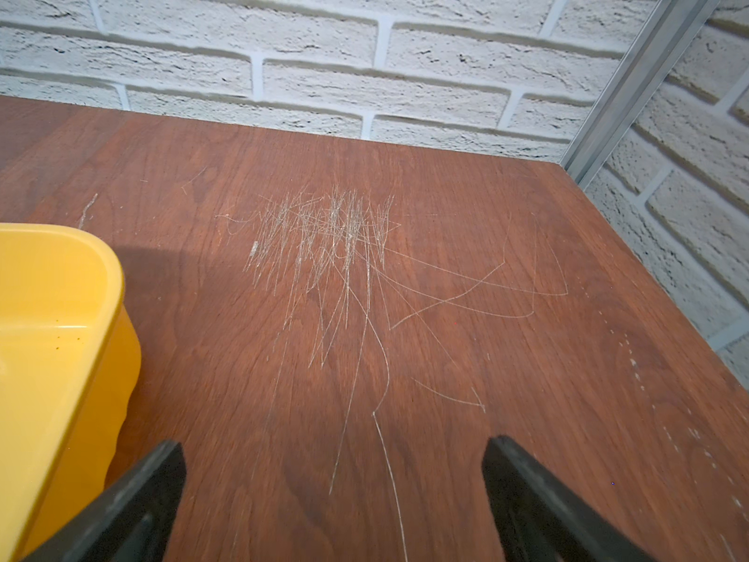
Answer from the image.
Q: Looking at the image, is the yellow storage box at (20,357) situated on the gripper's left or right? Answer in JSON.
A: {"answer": "left"}
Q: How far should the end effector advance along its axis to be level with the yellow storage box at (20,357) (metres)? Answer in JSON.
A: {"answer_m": 0.069}
